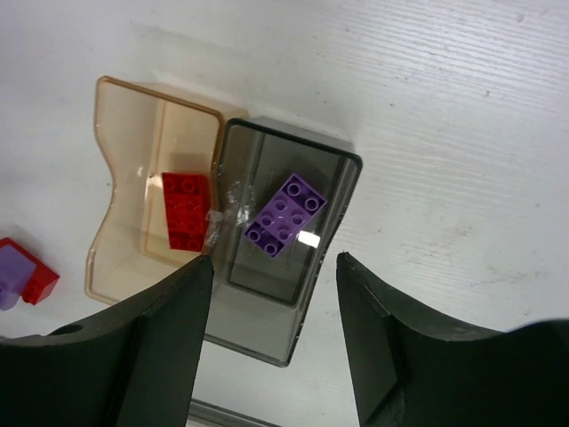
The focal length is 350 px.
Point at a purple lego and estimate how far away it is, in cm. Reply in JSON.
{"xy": [297, 202], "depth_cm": 24.8}
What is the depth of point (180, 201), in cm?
26.5
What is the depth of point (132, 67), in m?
0.256
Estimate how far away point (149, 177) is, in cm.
28.5
